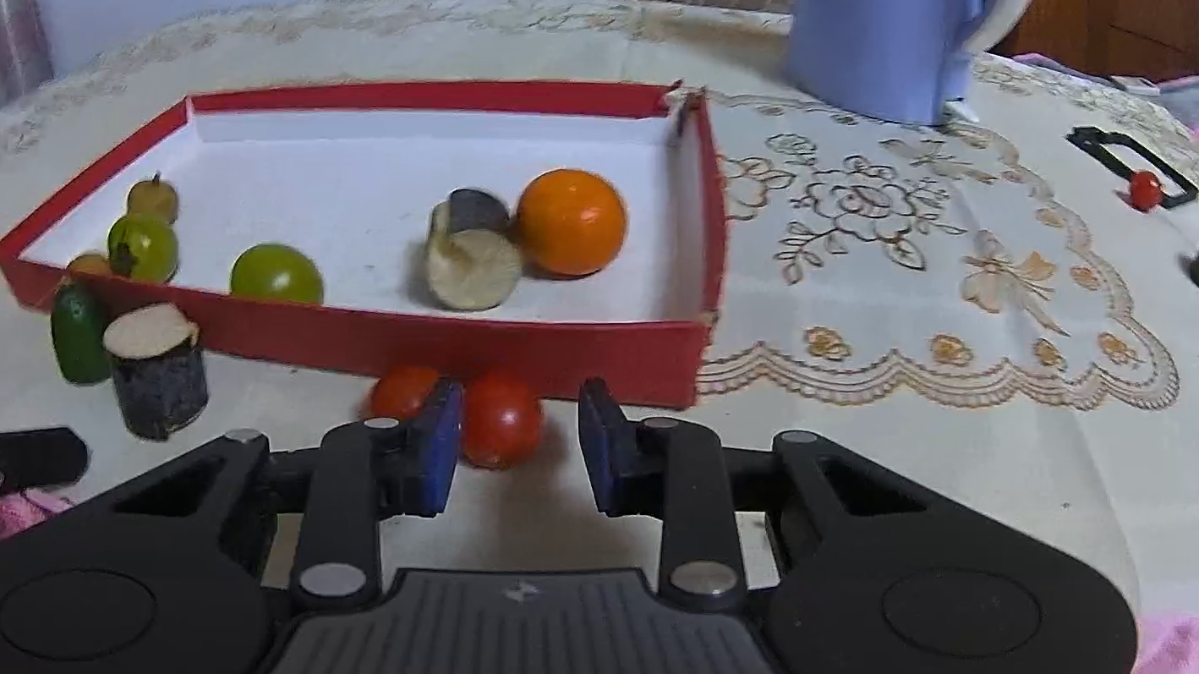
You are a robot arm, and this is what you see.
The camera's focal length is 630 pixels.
If this image were a map with north pointing down, which of the blue kettle or the small red tomato at (500, 417) would lie further north? -> the small red tomato
If the arm must grab whichever item is horizontally nearer the right edge of the image, which does it take, the blue kettle or the red cherry tomato at (397, 397)? -> the blue kettle
If I tell someone to run a cable straight from the camera to one object, which needs less cable, the blue kettle or the orange at (571, 215)? -> the orange
From the camera's view, would pushing the red cherry tomato at (397, 397) on its left side make it slide toward the blue kettle? -> yes
First claim: the blue kettle is closer to the camera than the red cherry tomato at (397, 397). Second claim: the red cherry tomato at (397, 397) is closer to the camera than the blue kettle. Which should be accepted, the second claim or the first claim? -> the second claim
